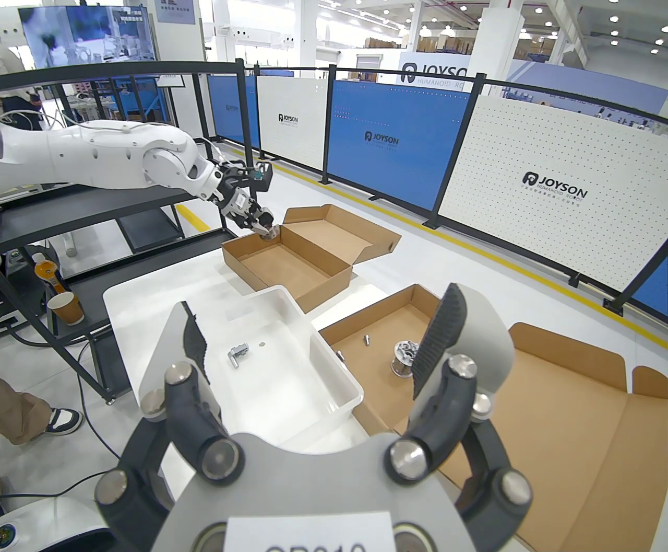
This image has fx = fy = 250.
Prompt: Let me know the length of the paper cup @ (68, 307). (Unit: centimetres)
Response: 10.9 centimetres

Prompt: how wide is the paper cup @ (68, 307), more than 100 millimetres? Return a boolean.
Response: False

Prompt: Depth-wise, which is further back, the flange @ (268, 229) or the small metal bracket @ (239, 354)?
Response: The flange

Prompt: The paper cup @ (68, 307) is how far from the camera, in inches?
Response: 28.5 inches

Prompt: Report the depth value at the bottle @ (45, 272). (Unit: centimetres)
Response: 71.9 centimetres

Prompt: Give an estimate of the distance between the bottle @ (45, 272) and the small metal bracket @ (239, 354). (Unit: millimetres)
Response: 737 millimetres

